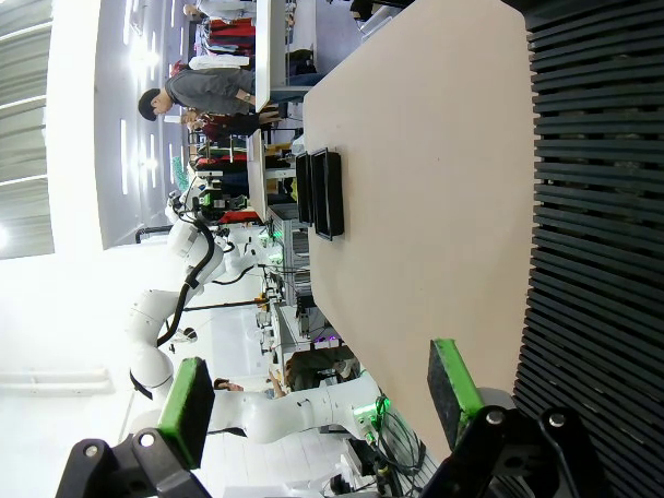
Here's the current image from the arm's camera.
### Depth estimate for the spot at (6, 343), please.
Close to 3596 mm.

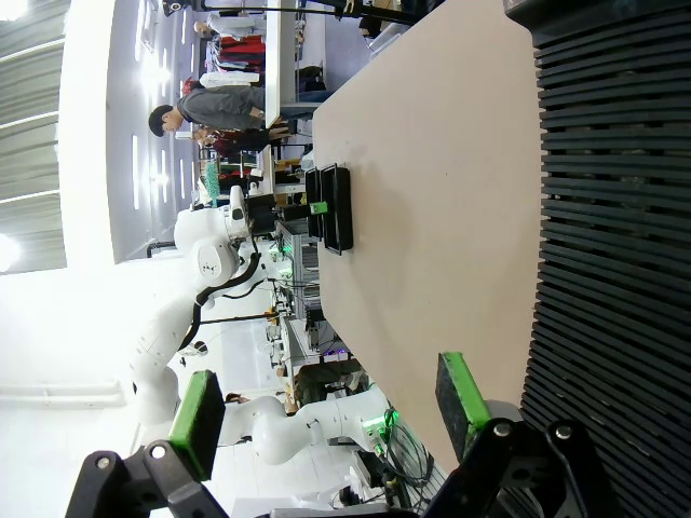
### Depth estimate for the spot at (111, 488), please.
Close to 78 mm.

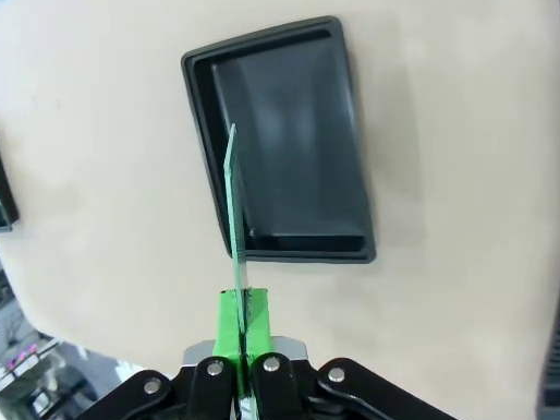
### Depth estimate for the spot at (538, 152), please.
Close to 250 mm.

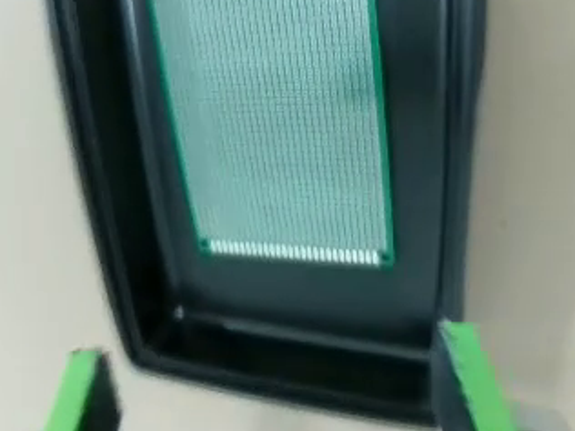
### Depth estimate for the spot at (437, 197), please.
Close to 217 mm.

